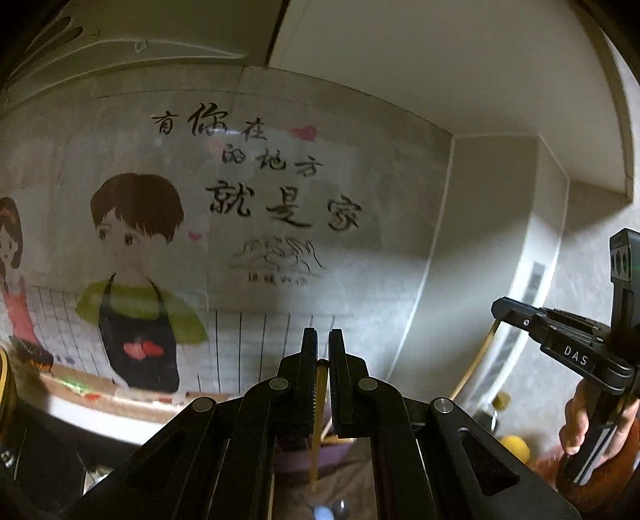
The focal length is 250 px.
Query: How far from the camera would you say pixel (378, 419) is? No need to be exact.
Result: About 0.06 meters
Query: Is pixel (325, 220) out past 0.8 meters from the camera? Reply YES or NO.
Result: NO
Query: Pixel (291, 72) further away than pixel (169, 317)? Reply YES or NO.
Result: NO
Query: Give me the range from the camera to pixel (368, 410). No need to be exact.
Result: About 0.07 meters
